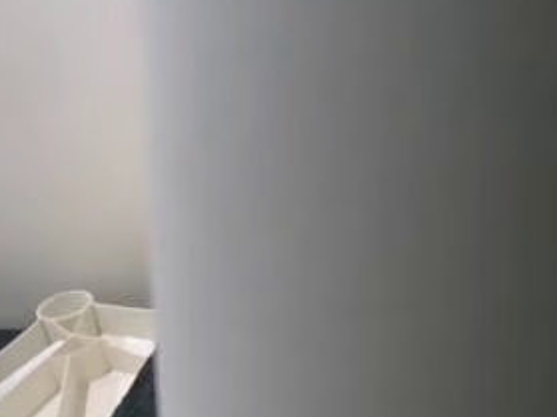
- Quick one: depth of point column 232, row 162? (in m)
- About 0.054 m from the camera.
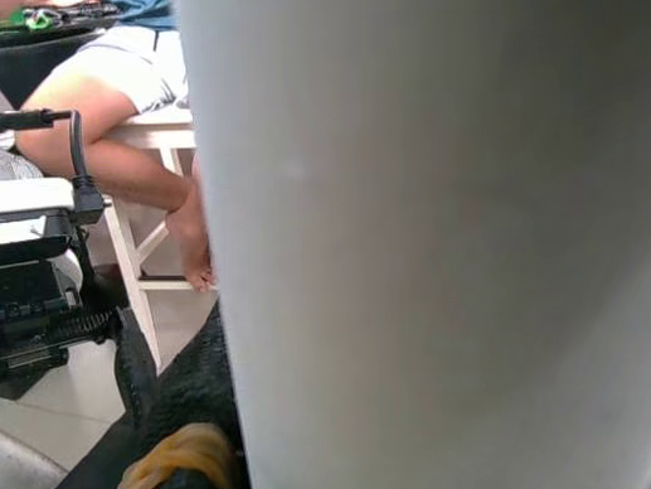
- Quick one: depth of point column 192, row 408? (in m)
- About 0.068 m from the camera.
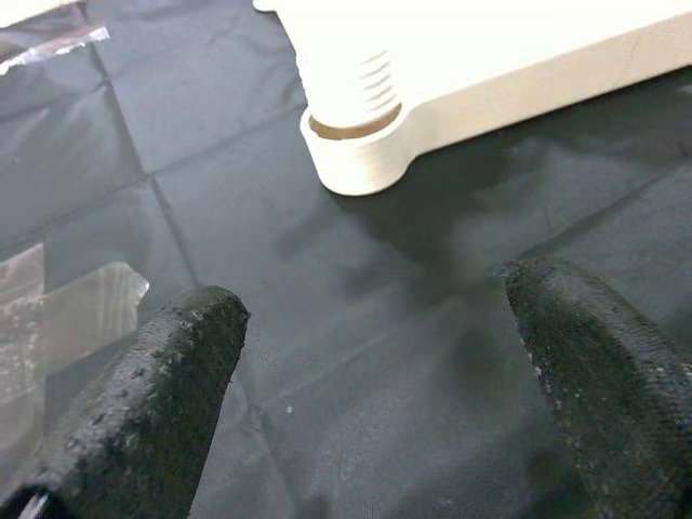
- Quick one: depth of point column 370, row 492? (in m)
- About 0.153 m from the camera.
